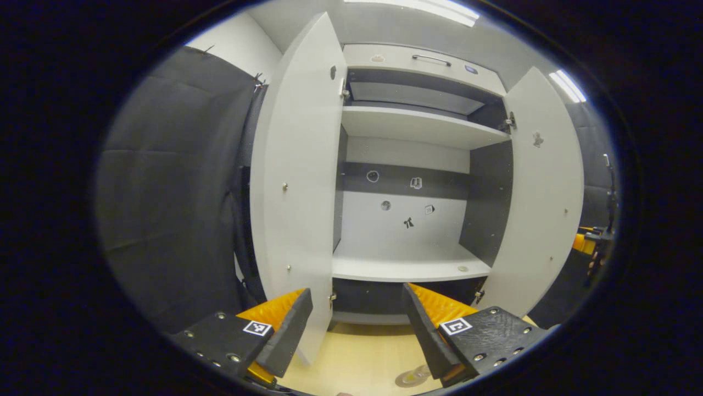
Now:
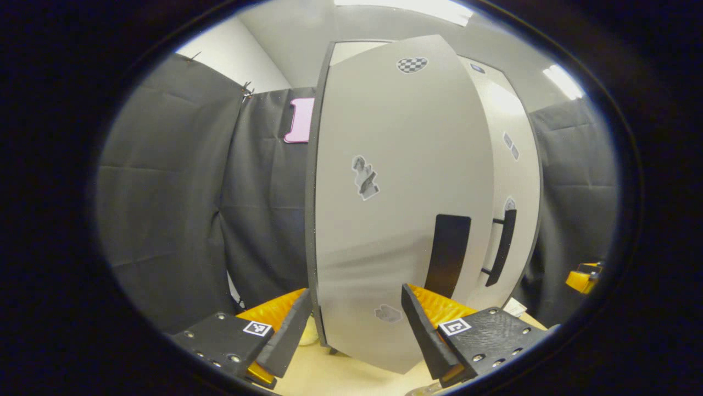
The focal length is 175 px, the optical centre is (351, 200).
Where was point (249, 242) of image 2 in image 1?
hidden
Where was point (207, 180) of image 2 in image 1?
[220, 163]
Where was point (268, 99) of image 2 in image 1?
hidden
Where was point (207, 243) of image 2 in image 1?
[217, 222]
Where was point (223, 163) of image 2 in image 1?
[235, 148]
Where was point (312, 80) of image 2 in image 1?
hidden
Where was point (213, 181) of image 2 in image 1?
[225, 164]
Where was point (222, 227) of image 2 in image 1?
[232, 207]
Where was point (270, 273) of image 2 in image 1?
hidden
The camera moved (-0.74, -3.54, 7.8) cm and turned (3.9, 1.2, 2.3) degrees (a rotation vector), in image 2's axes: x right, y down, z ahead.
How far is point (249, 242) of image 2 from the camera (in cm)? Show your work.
Match in image 1: hidden, so can't triangulate
Depth by eye: about 79.5 cm
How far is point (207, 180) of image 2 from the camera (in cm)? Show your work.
Match in image 1: (220, 163)
Lens distortion: too large to triangulate
Depth by eye: about 66.8 cm
